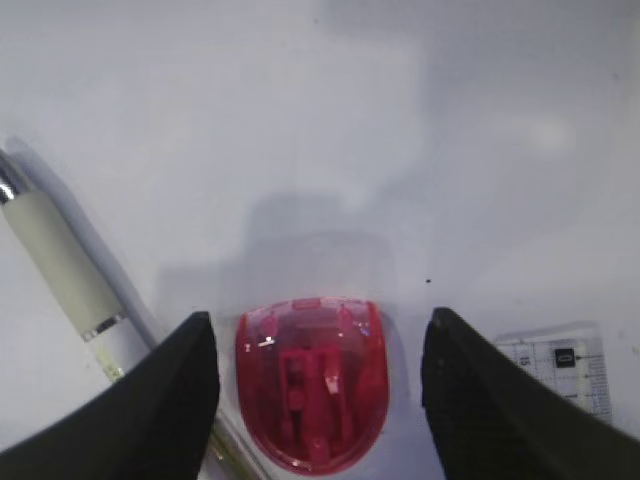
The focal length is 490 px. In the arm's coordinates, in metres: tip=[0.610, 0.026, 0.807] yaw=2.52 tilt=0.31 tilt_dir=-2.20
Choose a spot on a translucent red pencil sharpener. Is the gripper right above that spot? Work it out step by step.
Translucent red pencil sharpener: at (310, 354)
Where the gripper would land: (316, 322)
Gap right in the image ≈ -0.001 m
Gap up in the image ≈ -0.008 m
Image right, in the arm's axes = (cos(yaw), sin(yaw)) = (cos(2.52), sin(2.52)) = (-0.813, 0.582)
Image up, in the arm's axes = (-sin(yaw), cos(yaw)) = (-0.582, -0.813)
Move = gap right × image right + gap up × image up = -0.001 × (-0.813, 0.582) + (-0.008) × (-0.582, -0.813) = (0.005, 0.006) m
New position = tip + move = (0.610, 0.026) + (0.005, 0.006) = (0.615, 0.032) m
Length of the move = √(0.005² + 0.006²) = 0.008 m
Lined up (within 0.02 m)? 0.008 < 0.02, so yes
